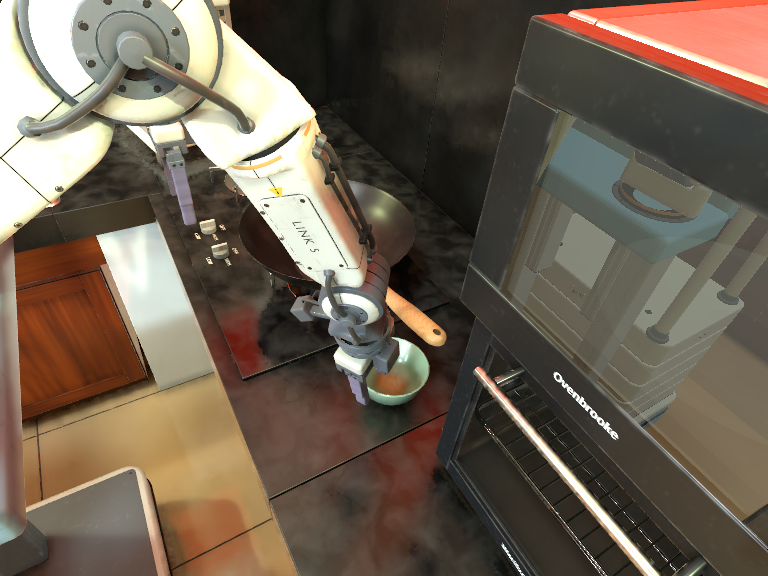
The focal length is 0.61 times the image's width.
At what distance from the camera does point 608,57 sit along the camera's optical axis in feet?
0.863

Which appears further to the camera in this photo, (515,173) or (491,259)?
(491,259)

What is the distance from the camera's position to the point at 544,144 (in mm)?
319

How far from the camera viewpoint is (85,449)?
1.484m

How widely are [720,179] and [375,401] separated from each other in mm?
618

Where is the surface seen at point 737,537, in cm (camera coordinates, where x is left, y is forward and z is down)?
(-20.7, 28.1, 14.6)

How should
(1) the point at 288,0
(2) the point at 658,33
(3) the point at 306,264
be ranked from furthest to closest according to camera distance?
(1) the point at 288,0 → (3) the point at 306,264 → (2) the point at 658,33

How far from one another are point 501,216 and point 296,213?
161mm

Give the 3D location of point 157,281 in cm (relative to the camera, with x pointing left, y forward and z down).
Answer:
(65.2, 137.7, -1.9)

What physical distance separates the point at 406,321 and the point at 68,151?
0.476 metres

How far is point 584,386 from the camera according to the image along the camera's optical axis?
0.353m

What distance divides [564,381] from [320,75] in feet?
4.725

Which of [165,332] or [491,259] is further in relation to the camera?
[165,332]

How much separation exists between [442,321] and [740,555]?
65.1cm

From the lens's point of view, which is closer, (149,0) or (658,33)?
(149,0)

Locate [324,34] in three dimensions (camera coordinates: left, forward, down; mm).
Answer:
(183, 1470, -779)

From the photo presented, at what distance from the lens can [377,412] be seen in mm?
760

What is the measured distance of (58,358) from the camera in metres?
1.388

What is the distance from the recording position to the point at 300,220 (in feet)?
1.249

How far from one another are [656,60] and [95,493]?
1405mm

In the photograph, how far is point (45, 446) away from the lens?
148.1cm

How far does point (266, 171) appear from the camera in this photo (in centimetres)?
32.9

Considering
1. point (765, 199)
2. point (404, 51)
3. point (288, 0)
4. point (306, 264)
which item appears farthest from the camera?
point (288, 0)
